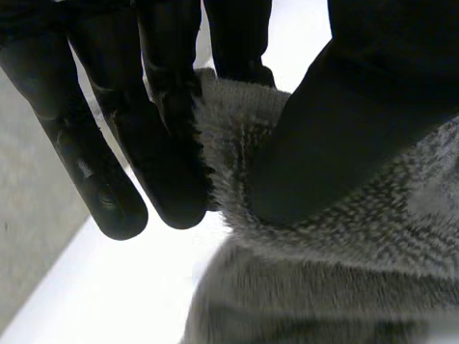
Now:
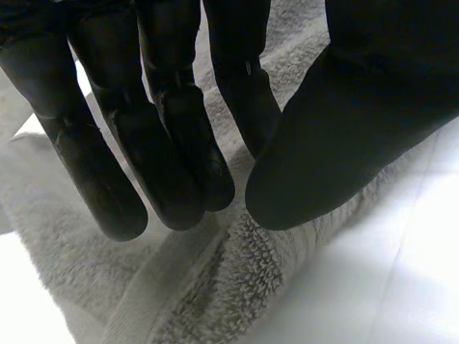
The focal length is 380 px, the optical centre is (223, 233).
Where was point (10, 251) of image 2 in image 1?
[89, 306]
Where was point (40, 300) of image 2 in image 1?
out of view
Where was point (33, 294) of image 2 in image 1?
out of view
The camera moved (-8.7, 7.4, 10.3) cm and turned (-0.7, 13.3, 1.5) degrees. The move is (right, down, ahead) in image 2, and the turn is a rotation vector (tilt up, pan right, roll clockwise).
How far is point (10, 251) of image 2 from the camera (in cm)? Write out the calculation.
In image 1: (89, 306)
Lens distortion: small
With the camera's turn undone = (89, 306) rotated by (0.7, -13.3, -1.5) degrees = (-18, 315)
Parallax in y = 315 - 251 = 64 px
Pixels from centre = 315 - 233 = 82 px
Depth = (focal length · move down - pixels from centre · move ahead) / parallax = (380 · 7.4 - 82 · 10.3) / 64 = (2812 - 844.6) / 64 = 1967.4 / 64 = 30.7 cm
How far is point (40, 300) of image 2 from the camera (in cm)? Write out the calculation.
In image 1: out of view, so can't triangulate
Depth by eye ≈ 24.0 cm
